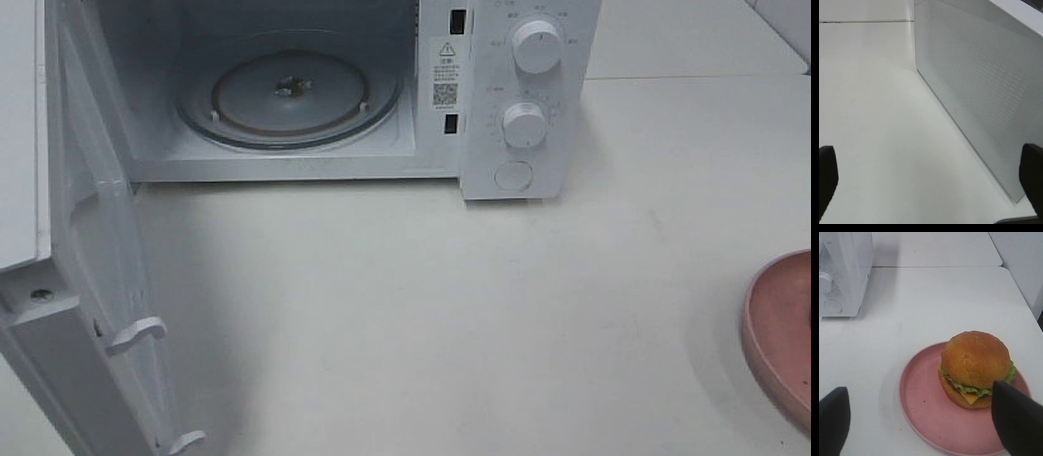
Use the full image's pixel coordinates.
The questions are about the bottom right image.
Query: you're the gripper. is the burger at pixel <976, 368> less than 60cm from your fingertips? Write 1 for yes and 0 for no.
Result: 1
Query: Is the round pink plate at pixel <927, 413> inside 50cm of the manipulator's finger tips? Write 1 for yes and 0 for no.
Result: 1
